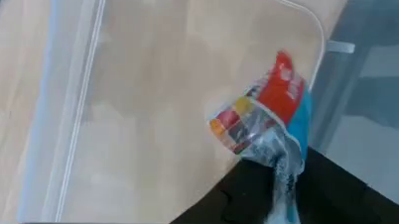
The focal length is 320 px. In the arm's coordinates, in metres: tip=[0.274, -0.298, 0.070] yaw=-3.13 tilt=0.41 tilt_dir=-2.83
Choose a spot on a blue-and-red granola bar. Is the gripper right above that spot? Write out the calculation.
Blue-and-red granola bar: at (265, 114)
Where the gripper would land: (206, 109)
Offset right in the picture ≈ -0.008 m (measured in the arm's xy plane; from this camera angle, the point appears right of the landing spot)
Offset up in the picture ≈ 0.019 m
Picture right, in the arm's axes = (cos(yaw), sin(yaw)) = (cos(-3.13), sin(-3.13)) = (-1.000, -0.012)
Picture up, in the arm's axes = (-sin(yaw), cos(yaw)) = (0.012, -1.000)
Move = offset right × picture right + offset up × picture up = -0.008 × (-1.000, -0.012) + 0.019 × (0.012, -1.000) = (0.008, -0.019) m
Goal = tip + move = (0.274, -0.298) + (0.008, -0.019) = (0.282, -0.317) m
Distance to move = √(0.008² + (-0.019)²) = 0.021 m
Lined up (within 0.02 m)? 0.021 ≥ 0.02, so no
